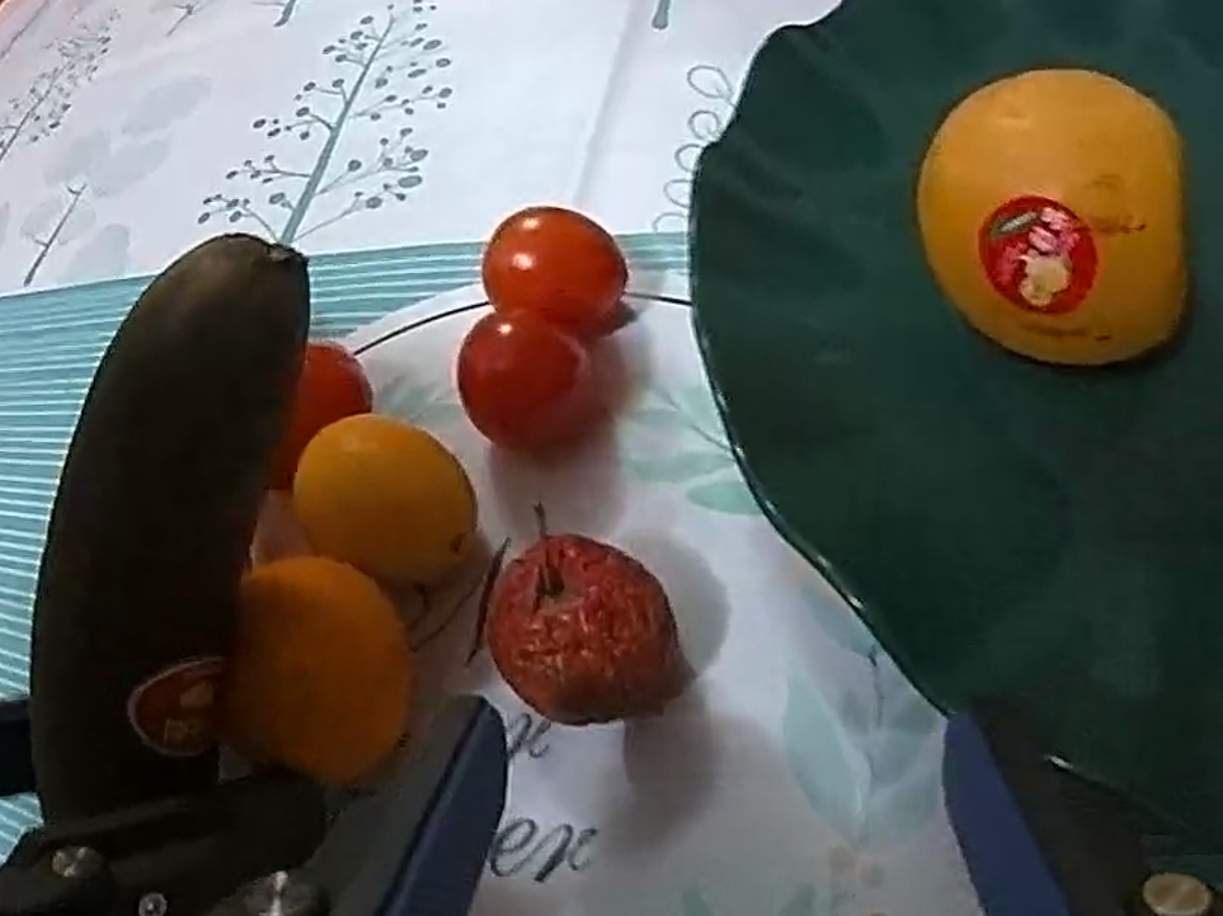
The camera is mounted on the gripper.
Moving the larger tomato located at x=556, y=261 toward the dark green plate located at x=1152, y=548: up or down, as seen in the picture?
down
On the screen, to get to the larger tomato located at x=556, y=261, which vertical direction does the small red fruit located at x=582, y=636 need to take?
up
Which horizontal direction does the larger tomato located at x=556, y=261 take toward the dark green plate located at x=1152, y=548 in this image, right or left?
right
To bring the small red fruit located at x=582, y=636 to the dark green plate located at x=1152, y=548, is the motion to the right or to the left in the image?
right
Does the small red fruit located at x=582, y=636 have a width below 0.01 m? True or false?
false
